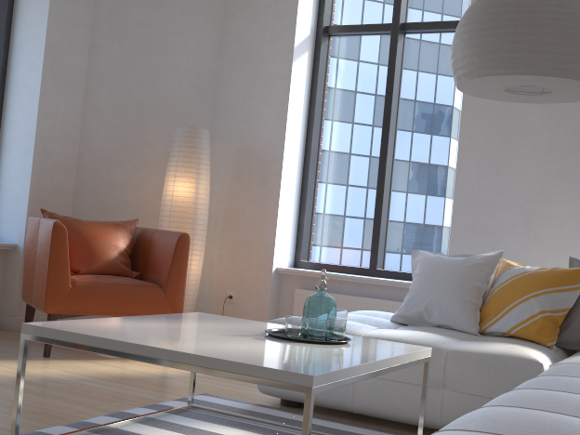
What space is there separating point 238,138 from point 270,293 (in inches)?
47.6

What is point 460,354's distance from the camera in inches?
141

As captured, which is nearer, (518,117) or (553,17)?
(553,17)

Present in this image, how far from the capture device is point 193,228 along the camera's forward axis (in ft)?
19.1

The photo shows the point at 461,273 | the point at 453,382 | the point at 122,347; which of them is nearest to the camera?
the point at 122,347

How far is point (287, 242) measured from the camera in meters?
6.26

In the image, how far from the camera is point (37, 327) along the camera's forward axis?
273 centimetres

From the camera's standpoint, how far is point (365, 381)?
374cm

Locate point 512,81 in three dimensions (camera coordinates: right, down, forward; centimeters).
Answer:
(81, -50, 301)

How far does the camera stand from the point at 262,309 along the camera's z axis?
6092 mm

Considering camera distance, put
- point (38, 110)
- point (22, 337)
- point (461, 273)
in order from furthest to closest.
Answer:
point (38, 110) > point (461, 273) > point (22, 337)

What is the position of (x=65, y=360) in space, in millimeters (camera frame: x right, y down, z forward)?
(-1290, 820, 4715)

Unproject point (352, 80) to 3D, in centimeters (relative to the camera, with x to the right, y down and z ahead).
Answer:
(49, -106, 640)

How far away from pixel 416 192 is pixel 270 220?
110 centimetres

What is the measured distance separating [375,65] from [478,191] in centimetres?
145

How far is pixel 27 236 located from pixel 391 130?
2.71 m

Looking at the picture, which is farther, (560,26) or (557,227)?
(557,227)

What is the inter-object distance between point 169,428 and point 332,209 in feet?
10.9

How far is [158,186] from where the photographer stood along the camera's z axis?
6271 mm

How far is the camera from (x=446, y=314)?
4217 mm

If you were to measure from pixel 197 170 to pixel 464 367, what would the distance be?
2.86 metres

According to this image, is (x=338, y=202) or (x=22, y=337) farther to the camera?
(x=338, y=202)

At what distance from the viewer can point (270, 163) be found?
20.2 feet
